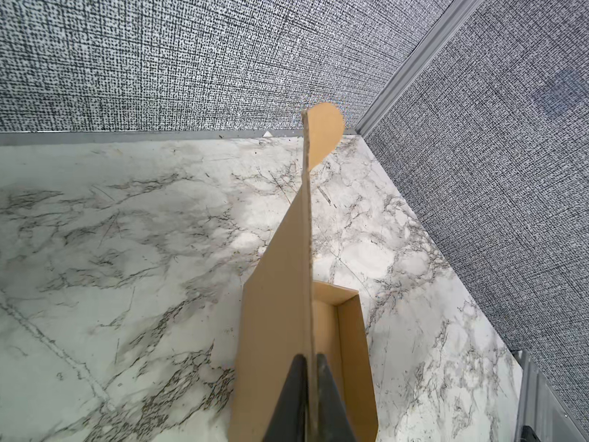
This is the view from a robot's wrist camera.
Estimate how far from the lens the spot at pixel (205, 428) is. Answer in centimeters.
23.3 cm
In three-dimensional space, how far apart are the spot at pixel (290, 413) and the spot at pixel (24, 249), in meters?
0.297 m
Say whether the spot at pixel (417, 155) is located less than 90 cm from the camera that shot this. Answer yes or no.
yes
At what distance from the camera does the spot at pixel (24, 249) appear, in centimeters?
23.4 cm
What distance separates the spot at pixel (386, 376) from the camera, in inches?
14.1 in
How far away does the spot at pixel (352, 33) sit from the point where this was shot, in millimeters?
460 mm
